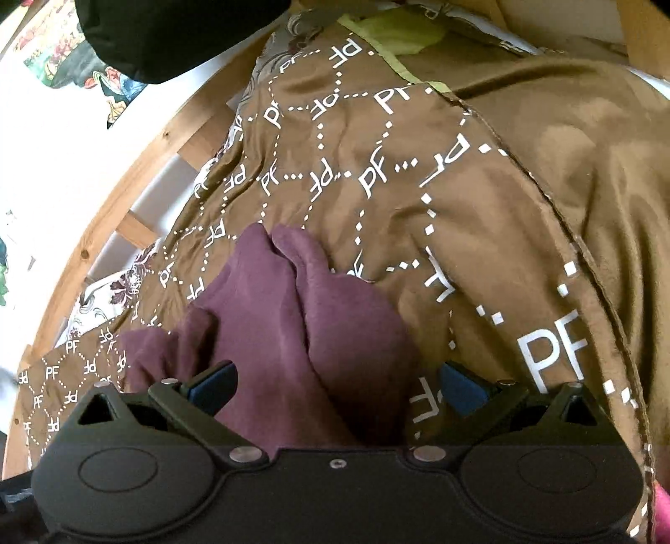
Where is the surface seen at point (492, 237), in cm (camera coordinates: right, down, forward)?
(6.3, -2.1, 11.6)

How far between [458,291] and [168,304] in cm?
33.8

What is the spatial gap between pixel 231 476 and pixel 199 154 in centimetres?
54.2

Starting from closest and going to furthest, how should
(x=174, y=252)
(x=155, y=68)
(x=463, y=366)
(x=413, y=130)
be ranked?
1. (x=463, y=366)
2. (x=413, y=130)
3. (x=155, y=68)
4. (x=174, y=252)

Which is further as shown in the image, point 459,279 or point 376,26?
point 376,26

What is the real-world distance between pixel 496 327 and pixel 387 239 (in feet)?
0.293

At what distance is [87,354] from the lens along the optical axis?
0.438 metres

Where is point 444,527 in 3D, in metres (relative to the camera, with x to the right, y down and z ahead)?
(0.016, 0.037, 0.036)

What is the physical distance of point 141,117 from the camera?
42.9 centimetres

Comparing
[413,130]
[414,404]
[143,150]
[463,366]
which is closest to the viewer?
[463,366]

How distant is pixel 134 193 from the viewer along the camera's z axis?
451 mm

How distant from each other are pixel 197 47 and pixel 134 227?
0.377 m

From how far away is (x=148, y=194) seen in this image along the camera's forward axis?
478 mm

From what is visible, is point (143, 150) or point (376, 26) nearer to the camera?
point (376, 26)

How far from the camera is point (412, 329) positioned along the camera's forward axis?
0.551ft

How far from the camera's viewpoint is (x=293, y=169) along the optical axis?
0.278 meters

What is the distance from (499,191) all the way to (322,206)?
0.158m

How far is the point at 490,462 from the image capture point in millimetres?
50

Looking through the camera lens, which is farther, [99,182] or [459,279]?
[99,182]

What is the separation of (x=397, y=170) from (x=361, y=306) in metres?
0.087

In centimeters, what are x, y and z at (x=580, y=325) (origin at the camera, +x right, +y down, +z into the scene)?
(8.1, 1.2, 8.2)

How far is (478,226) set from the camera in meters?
0.121

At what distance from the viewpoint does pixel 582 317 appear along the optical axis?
82 mm
